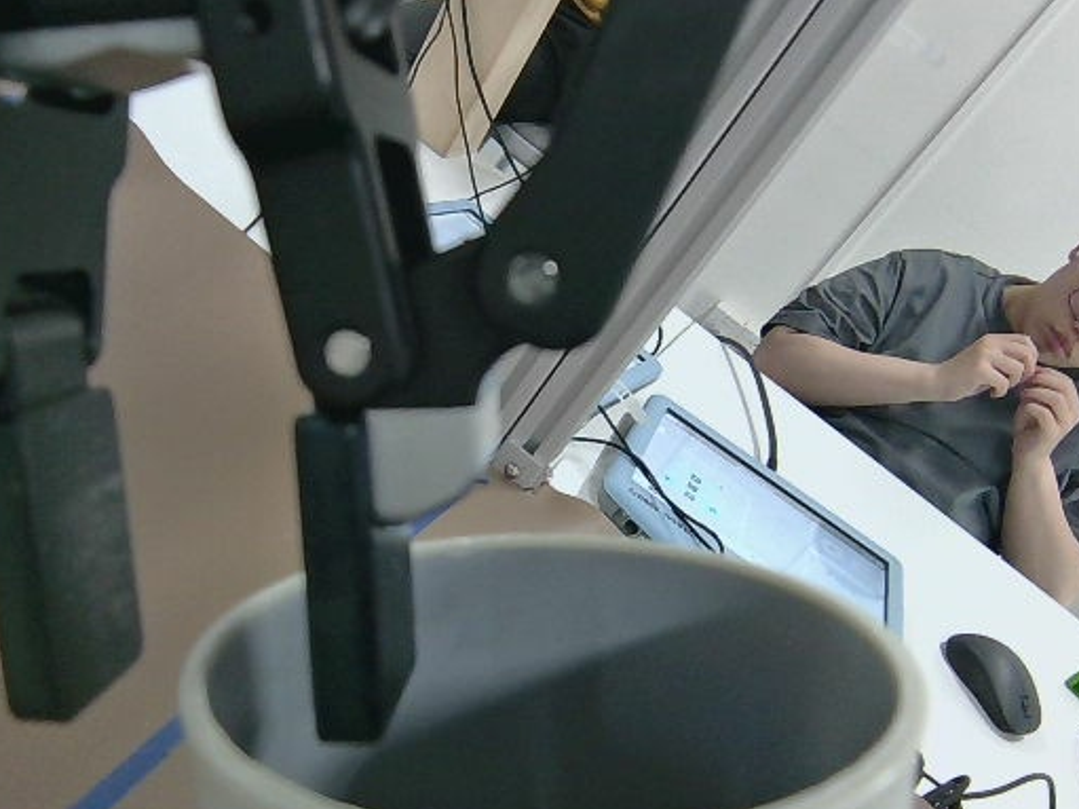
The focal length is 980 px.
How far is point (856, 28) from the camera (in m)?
0.435
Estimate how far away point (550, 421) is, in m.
0.584
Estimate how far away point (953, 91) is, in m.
2.060
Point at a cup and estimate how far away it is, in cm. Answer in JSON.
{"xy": [640, 765], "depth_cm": 15.3}
